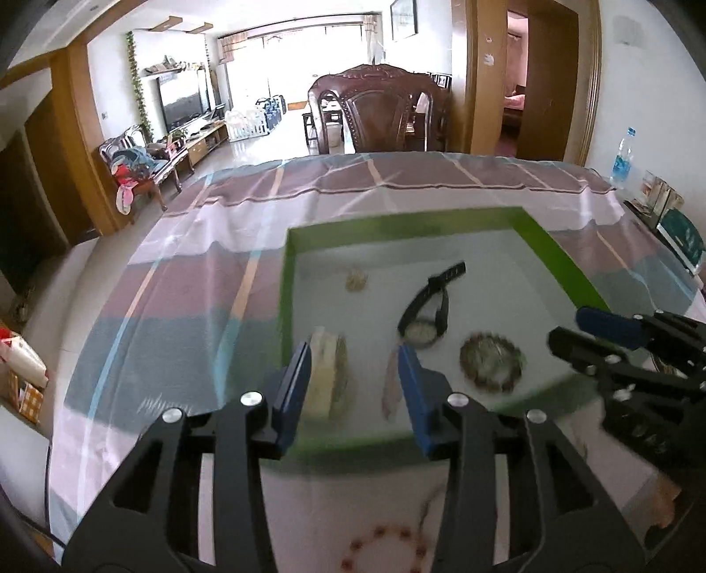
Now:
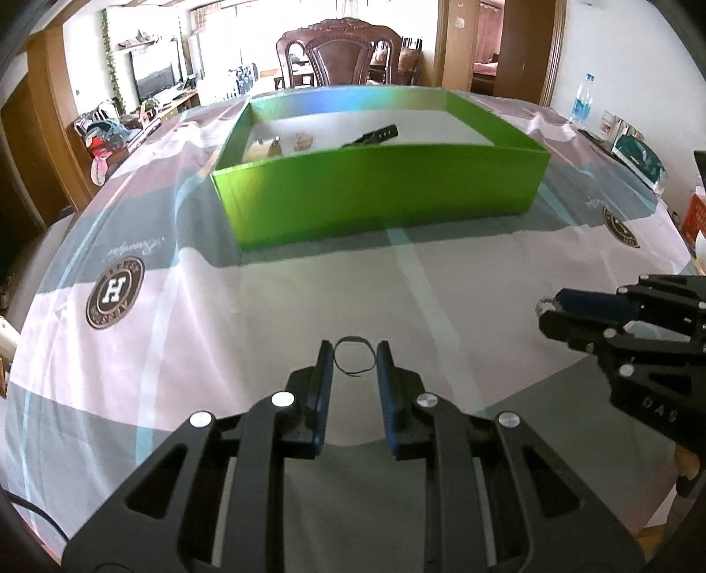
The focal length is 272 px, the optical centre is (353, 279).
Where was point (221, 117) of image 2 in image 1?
[251, 197]
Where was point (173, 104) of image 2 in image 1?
[201, 134]
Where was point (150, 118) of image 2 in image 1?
[177, 148]
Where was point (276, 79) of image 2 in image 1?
[304, 115]
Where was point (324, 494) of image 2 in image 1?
out of view
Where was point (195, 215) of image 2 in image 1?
hidden
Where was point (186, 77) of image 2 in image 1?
[214, 107]
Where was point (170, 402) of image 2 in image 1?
out of view
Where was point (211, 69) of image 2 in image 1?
[239, 100]
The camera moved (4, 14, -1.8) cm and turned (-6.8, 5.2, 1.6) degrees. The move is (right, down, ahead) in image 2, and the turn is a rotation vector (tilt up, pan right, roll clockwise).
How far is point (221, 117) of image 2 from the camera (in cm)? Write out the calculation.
Same point in image 1: (251, 197)
Lens distortion: too large to triangulate
Estimated depth ≈ 45.8 cm
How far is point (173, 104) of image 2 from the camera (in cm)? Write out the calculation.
Same point in image 1: (201, 134)
Lens distortion: too large to triangulate
Estimated depth ≈ 275.6 cm
